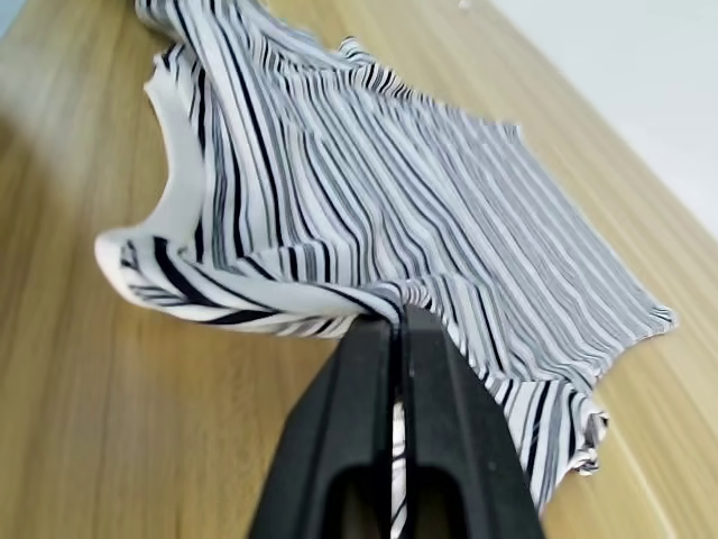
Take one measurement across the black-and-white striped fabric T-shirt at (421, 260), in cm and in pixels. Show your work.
Physical span ≈ 38.8 cm
Edges: (163, 130), (615, 358)
Span in the image = sqrt((615 - 163)^2 + (358 - 130)^2) = 506 px
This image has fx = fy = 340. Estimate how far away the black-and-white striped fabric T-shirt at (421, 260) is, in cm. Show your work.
Depth = focal length * physical span / span in the image = 340 * 38.8 / 506 = 26.1 cm
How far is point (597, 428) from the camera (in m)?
0.228
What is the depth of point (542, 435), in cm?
19.9
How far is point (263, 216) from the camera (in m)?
0.222
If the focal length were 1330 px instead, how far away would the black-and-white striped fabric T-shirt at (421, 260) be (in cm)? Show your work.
Depth = focal length * physical span / span in the image = 1330 * 38.8 / 506 = 102.0 cm
